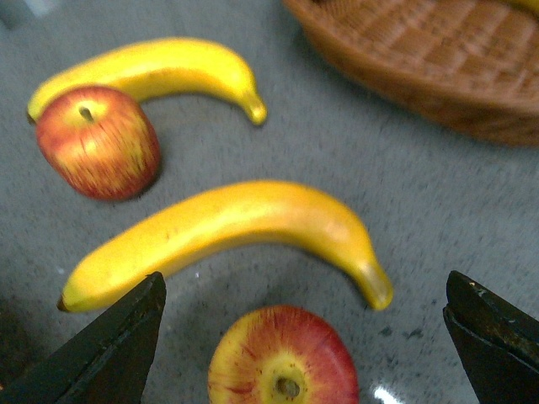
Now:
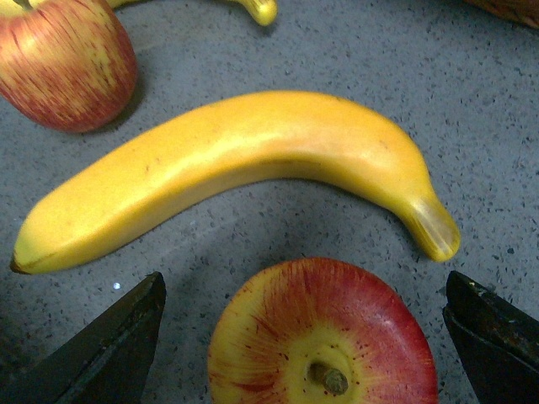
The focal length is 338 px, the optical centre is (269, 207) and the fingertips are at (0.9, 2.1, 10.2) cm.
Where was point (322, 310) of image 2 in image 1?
[285, 341]
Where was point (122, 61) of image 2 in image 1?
[150, 152]
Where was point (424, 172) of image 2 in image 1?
[367, 243]
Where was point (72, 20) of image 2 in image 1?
[121, 129]
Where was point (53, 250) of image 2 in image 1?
[93, 294]
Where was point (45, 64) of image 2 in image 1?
[100, 159]
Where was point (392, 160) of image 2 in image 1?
[344, 233]
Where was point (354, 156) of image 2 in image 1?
[317, 229]
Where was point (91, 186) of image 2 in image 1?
[126, 247]
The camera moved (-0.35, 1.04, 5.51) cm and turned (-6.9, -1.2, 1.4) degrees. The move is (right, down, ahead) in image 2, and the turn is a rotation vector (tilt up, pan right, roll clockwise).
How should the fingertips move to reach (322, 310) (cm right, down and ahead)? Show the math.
Same point in image 1: (285, 341)
Lens distortion: small
With the camera's turn undone = (285, 341) rotated by (6.9, 1.2, -1.4) degrees = (294, 295)
Shift in x = 294 − 322 = -28 px
Pixels from centre = 294 − 269 = 25 px
Depth = (focal length × move right − pixels from centre × move ahead) / shift = (338 × (-0.35) − 25 × 5.51) / (-28) = (-118.3 − 137.75) / (-28) = -256.05 / (-28) = 9.1 cm
Right of the camera = (x − centre x) × depth / focal length = (322 − 269) × 9.1 / 338 = 1.4 cm
Down from the camera = (y − centre y) × depth / focal length = (310 − 207) × 9.1 / 338 = 2.8 cm
Offset = (right, down, depth) − fingertips = (1.4, 2.8, 9.1) − (0.9, 2.1, 10.2) = (0.5, 0.7, -1.1) cm
Between the fingers? yes
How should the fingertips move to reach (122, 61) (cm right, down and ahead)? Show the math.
Same point in image 1: (150, 152)
Lens distortion: small
With the camera's turn undone = (150, 152) rotated by (6.9, 1.2, -1.4) degrees = (153, 113)
Shift in y = 113 − 61 = 52 px
Pixels from centre = 113 − 207 = -94 px
Depth = (focal length × move down − pixels from centre × move ahead) / shift = (338 × 1.04 − (-94) × 5.51) / 52 = (351.52 − (-517.94)) / 52 = 869.46 / 52 = 16.7 cm
Right of the camera = (x − centre x) × depth / focal length = (122 − 269) × 16.7 / 338 = -7.3 cm
Down from the camera = (y − centre y) × depth / focal length = (61 − 207) × 16.7 / 338 = -7.2 cm
Offset = (right, down, depth) − fingertips = (-7.3, -7.2, 16.7) − (0.9, 2.1, 10.2) = (-8.2, -9.3, 6.5) cm
Between the fingers? no
